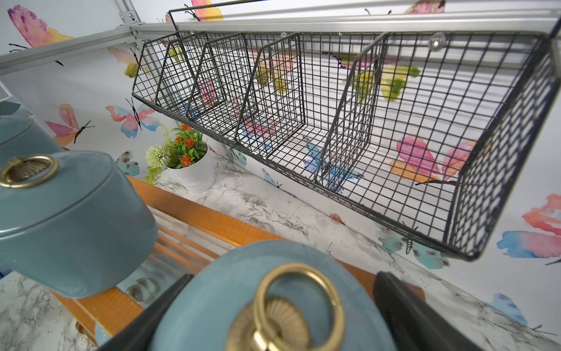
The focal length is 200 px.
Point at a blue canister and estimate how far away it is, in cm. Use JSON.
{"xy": [79, 227], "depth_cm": 11.8}
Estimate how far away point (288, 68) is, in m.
0.332
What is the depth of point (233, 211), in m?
0.561
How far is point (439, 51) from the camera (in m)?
0.192
